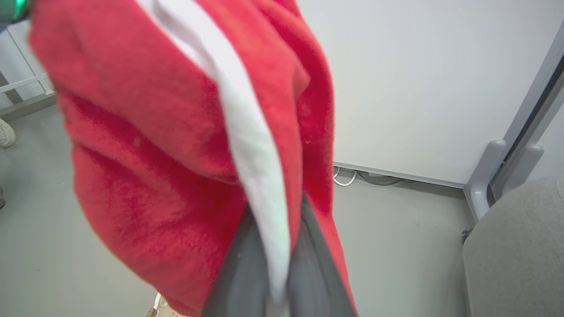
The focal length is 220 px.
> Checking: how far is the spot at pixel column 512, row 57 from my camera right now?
17 inches
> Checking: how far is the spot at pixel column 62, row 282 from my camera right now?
23 inches
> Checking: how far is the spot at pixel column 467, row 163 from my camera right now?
23 inches
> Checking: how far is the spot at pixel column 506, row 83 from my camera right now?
18 inches
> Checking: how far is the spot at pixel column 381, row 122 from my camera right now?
25 inches
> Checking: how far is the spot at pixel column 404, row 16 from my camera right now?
18 inches
